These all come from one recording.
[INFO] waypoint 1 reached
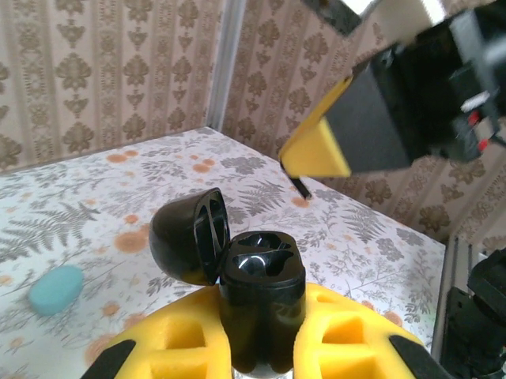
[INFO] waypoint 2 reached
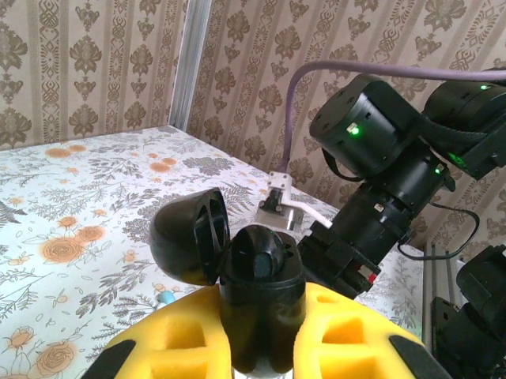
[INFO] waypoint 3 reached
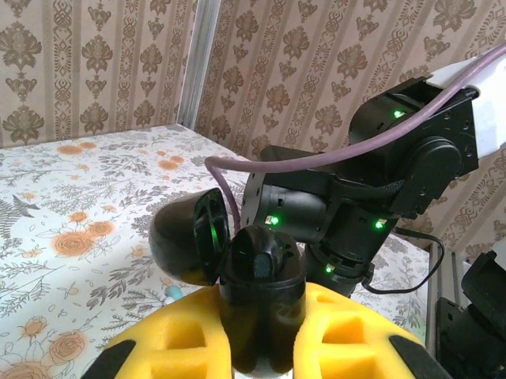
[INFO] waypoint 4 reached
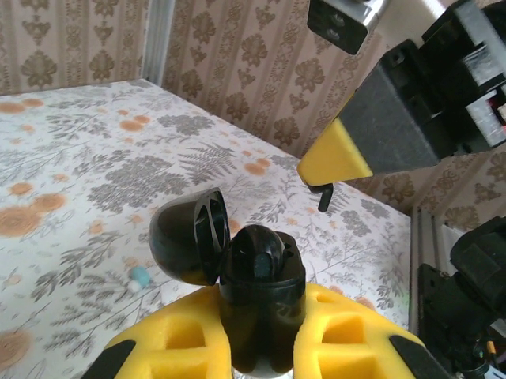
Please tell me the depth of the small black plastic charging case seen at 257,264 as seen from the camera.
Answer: 6.6 cm
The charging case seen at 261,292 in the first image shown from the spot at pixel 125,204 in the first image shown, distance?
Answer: 53.0 cm
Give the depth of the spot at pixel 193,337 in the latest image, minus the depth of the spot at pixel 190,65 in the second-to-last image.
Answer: -77.8 cm
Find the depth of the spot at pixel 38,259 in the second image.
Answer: 34.9 cm
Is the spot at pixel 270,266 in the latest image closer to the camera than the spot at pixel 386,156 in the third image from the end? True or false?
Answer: True
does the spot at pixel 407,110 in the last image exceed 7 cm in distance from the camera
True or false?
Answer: True
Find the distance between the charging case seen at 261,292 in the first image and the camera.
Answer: 6.3 cm
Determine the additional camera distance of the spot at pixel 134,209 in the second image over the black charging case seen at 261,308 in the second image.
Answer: 41.8 cm
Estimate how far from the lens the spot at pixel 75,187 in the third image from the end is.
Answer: 49.0 cm
